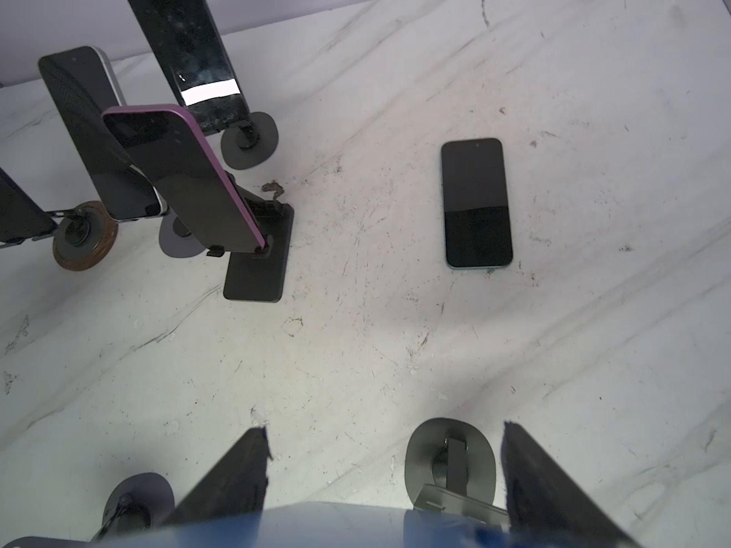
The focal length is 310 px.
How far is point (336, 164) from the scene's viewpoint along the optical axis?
39.2 centimetres

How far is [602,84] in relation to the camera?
349mm

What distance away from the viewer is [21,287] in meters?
0.45

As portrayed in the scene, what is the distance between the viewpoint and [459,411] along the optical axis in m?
0.30

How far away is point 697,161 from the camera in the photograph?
0.31 metres

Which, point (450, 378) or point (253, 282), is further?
point (253, 282)

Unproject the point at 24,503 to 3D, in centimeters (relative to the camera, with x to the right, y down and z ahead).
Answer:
(-37.5, 23.7, 36.7)

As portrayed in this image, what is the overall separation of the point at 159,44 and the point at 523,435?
440 millimetres

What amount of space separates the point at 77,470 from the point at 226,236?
0.30m

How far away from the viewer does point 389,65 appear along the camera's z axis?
16.33 inches

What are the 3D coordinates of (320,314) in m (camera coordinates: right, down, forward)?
(-0.050, 0.042, 0.350)

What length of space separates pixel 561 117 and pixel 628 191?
11.0 centimetres

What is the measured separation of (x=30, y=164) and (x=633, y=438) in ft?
2.77

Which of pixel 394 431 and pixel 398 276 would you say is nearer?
pixel 394 431

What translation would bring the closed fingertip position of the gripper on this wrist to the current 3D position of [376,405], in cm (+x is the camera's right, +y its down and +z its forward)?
(0.8, 7.6, 22.0)

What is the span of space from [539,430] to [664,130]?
0.34m

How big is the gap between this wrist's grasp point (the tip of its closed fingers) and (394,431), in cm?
23.4

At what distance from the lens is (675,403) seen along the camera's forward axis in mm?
265

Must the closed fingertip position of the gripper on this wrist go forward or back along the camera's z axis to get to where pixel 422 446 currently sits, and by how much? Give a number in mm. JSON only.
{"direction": "forward", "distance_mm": 201}

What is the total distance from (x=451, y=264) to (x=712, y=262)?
0.25 m

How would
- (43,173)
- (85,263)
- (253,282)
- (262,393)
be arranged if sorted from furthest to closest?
(43,173) > (85,263) > (253,282) > (262,393)

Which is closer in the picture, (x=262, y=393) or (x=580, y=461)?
(x=580, y=461)

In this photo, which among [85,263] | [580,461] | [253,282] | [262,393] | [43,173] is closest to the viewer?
[580,461]

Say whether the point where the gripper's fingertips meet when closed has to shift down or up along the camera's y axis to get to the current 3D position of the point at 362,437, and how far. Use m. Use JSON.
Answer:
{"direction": "down", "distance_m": 0.104}

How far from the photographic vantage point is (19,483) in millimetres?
374

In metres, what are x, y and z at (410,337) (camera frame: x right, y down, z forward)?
(0.048, 0.062, 0.325)

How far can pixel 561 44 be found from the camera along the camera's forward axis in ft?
1.22
